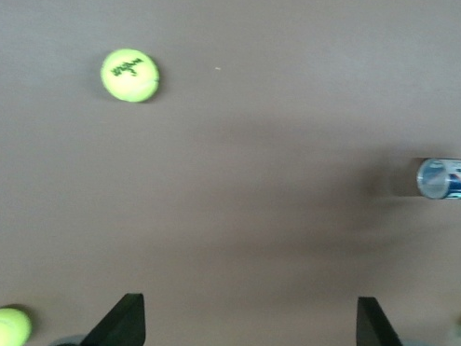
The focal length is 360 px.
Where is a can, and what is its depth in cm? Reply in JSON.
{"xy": [441, 178], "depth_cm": 54.9}
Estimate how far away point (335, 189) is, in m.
0.646
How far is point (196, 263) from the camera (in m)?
0.609
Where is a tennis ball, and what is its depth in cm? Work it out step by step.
Position in the image: (128, 73)
Edges: (102, 69), (157, 81)
Apparent size = √((157 - 102)² + (81 - 69)²) = 56 px
Actual size ≈ 6.9 cm
Depth = focal length × actual size / apparent size = 360 × 6.9 / 56 = 44.4 cm
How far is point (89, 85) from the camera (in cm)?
50.0
